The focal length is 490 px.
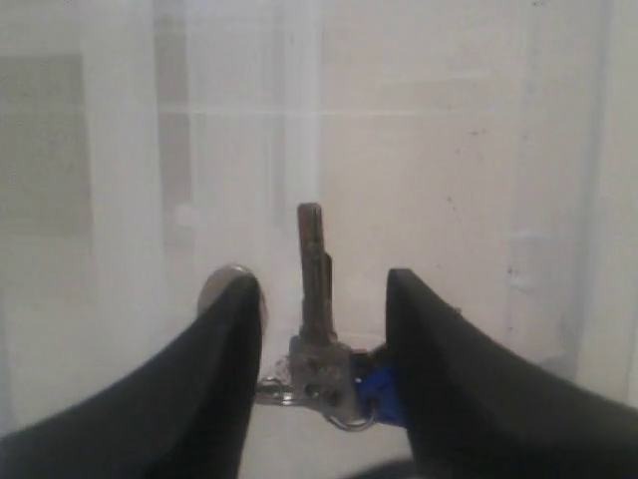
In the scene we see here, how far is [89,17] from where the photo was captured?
1.061 ft

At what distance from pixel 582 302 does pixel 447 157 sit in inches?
4.05

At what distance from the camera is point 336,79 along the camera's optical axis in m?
0.291

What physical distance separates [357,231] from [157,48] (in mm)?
167

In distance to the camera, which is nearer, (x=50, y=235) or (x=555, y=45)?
(x=555, y=45)

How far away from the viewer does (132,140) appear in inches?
13.31

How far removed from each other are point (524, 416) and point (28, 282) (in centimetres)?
39.6

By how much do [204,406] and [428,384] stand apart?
0.038 metres

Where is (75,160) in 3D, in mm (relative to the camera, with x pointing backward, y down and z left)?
(-361, -42, 176)

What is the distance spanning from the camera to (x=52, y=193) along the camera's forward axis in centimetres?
37.1

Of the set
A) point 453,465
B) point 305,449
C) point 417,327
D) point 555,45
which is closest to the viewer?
point 453,465

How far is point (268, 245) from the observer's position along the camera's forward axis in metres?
0.293

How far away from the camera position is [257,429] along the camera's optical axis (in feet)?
1.155

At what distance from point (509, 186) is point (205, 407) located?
0.221 m

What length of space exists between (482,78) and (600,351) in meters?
0.155

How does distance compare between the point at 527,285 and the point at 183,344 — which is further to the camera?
the point at 527,285

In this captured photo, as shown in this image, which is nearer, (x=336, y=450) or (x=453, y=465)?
(x=453, y=465)

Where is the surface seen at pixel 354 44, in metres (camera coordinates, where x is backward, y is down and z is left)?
(-0.284, -0.100, -0.022)

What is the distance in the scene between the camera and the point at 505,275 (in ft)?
0.885

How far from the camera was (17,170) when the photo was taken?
0.386 metres

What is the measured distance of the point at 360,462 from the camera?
0.324 metres

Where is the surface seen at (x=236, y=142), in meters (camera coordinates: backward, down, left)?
(-0.296, -0.045, 0.048)

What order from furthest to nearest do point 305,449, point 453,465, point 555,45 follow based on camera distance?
point 305,449 → point 555,45 → point 453,465
